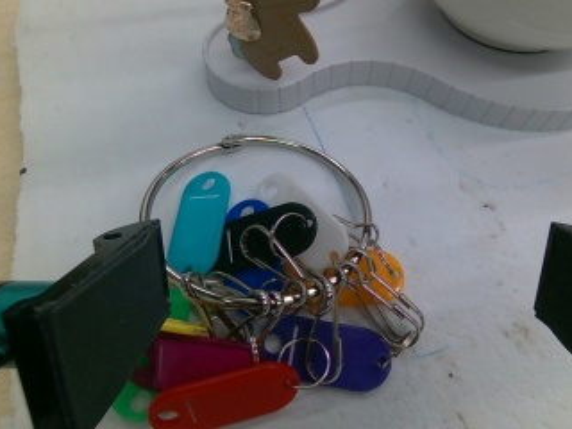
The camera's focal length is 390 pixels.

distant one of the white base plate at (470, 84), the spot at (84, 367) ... the white base plate at (470, 84)
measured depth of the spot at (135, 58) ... 20.9 cm
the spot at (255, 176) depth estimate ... 17.5 cm
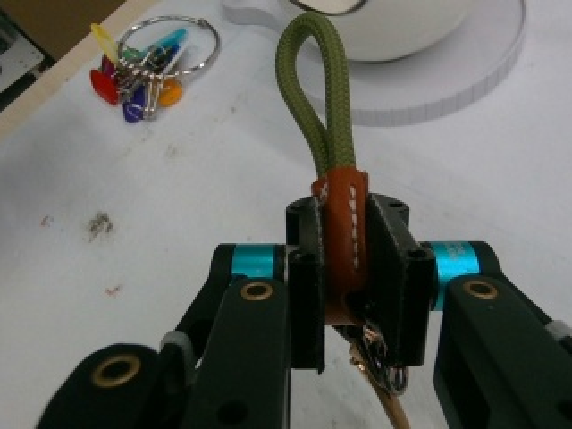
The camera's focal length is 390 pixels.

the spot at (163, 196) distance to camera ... 27.4 cm
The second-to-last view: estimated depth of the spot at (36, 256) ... 16.0 cm
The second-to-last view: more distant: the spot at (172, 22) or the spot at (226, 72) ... the spot at (172, 22)
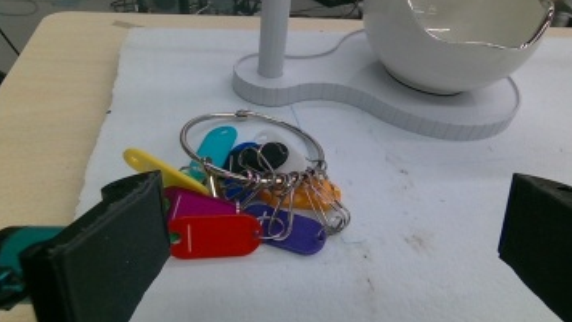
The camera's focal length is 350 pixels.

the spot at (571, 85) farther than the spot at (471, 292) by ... 18.1 cm
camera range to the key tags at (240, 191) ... 18.8 cm
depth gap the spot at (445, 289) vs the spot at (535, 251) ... 9.5 cm
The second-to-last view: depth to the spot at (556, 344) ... 5.3 cm
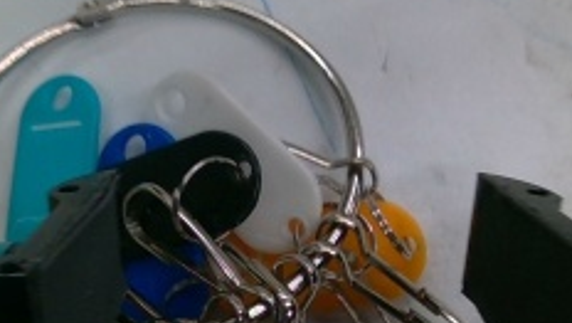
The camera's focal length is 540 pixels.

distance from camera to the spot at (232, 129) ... 11.4 cm
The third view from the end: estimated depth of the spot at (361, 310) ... 9.0 cm
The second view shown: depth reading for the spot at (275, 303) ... 6.6 cm
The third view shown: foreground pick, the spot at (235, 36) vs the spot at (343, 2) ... the spot at (235, 36)
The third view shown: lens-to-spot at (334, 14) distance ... 197.8 cm
